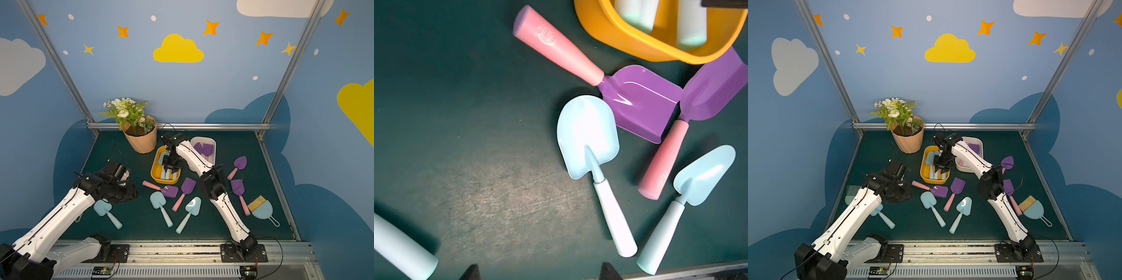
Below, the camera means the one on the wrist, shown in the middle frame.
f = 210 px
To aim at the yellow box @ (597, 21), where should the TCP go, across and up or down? 0.049 m right; 0.094 m up
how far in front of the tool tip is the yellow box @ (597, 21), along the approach 0.146 m
